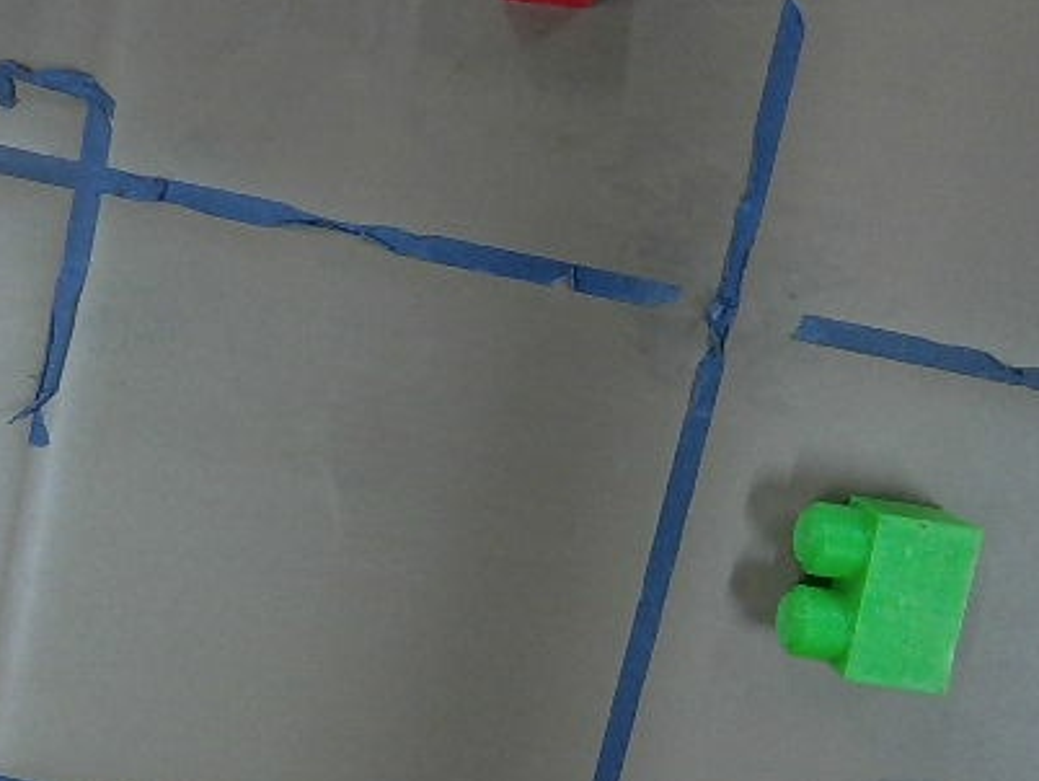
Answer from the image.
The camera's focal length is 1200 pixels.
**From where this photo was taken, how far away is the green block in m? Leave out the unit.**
0.425

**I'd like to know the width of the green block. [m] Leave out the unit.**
0.057

